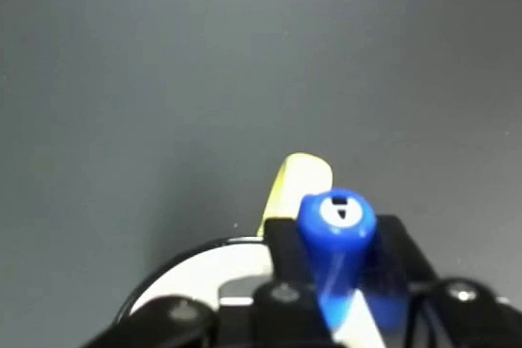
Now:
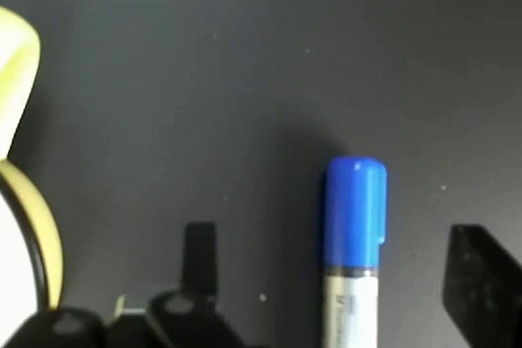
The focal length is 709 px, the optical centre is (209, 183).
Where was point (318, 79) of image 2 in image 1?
[521, 152]
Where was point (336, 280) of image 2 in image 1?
out of view
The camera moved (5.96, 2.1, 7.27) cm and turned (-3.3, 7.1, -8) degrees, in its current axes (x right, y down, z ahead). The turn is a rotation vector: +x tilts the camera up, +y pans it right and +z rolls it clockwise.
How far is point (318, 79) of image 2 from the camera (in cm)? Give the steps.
Match in image 1: (521, 152)
Lens distortion: small
Without the rotation = (521, 152) rotated by (3.3, -7.1, 8) degrees = (426, 149)
Disparity in x = 426 − 318 = 108 px
Pixels from centre = 426 − 209 = 217 px
Depth = (focal length × move right − pixels from centre × move ahead) ÷ disparity = (709 × 5.96 − 217 × 7.27) ÷ 108 = (4225.64 − 1577.59) ÷ 108 = 2648.05 ÷ 108 = 24.5 cm
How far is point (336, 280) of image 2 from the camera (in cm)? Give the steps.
Match in image 1: out of view, so can't triangulate
Estimated depth ≈ 24.0 cm
